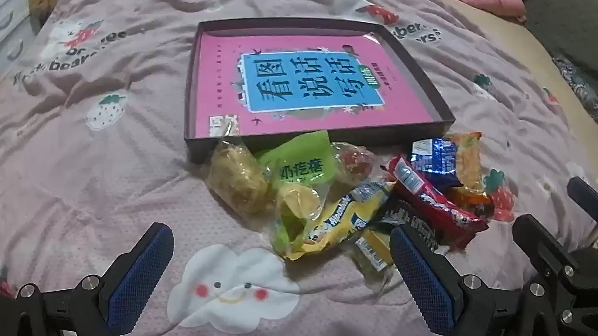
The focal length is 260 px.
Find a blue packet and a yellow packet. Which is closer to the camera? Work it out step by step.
Blue packet: pixel (433, 157), depth ≈ 23.7 cm
Yellow packet: pixel (340, 219), depth ≈ 19.4 cm
Compare the depths: 19.4 < 23.7
Closer: yellow packet
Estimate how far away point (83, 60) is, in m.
0.285
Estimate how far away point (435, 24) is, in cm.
47.2
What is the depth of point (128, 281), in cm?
6.6
